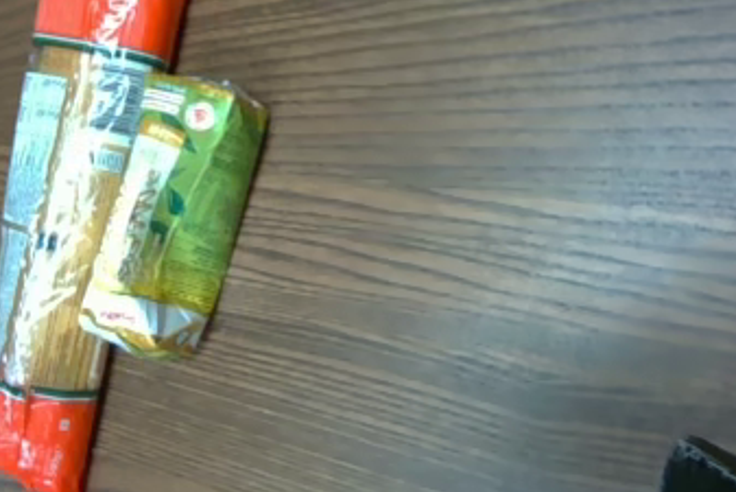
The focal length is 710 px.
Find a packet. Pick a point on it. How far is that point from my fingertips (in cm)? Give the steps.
Where the fingertips would meet: pixel (310, 473), depth ~ 9.5 cm
Packet: pixel (175, 217), depth ~ 33.6 cm
Forward = object depth - fingertip depth = 33.6 - 9.5 = 24.1 cm
Right of the fingertips ~ -6.4 cm
Down from the fingertips ~ -3.3 cm
Total distance = sqrt(forward**2 + right**2 + down**2) = sqrt(24.1**2 + (-6.4)**2 + (-3.3)**2) = 25.2 cm
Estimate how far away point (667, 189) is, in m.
0.28
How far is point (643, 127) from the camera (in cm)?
29.0
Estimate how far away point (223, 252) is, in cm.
36.0
